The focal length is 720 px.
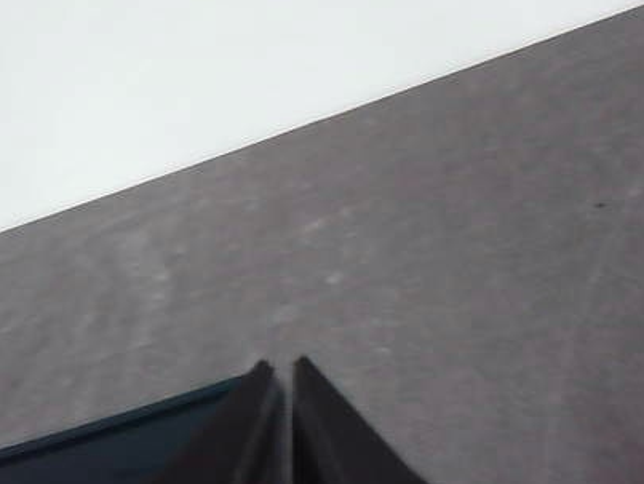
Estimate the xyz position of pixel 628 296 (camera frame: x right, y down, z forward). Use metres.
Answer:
(0.172, 0.030, 0.420)

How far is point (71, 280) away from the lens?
0.660 meters

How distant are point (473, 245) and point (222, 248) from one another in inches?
8.62

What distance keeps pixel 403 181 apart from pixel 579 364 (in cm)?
24.6

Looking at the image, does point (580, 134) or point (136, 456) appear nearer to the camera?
point (136, 456)

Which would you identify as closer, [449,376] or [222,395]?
[449,376]

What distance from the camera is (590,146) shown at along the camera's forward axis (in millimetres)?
549

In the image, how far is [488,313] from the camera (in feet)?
1.463

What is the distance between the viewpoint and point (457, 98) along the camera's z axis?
686 millimetres

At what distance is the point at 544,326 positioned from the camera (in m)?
0.423

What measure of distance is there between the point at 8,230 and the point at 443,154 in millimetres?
504

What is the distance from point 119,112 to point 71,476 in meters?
0.415

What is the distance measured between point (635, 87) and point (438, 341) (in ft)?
0.989

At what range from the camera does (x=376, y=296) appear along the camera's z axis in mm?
494

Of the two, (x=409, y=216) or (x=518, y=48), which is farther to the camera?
(x=518, y=48)

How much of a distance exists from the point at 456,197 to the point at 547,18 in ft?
0.860

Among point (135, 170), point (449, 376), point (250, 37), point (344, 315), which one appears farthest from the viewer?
point (135, 170)

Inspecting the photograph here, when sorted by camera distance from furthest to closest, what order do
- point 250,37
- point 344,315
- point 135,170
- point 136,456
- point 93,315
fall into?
point 135,170 > point 250,37 > point 93,315 > point 344,315 > point 136,456

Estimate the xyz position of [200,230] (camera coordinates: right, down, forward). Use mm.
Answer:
(-111, -10, 653)

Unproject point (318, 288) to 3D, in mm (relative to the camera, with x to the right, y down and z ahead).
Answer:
(-2, 34, 524)

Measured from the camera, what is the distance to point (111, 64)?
28.38 inches

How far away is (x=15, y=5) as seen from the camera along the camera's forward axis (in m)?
0.690

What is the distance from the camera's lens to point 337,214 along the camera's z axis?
23.35 inches
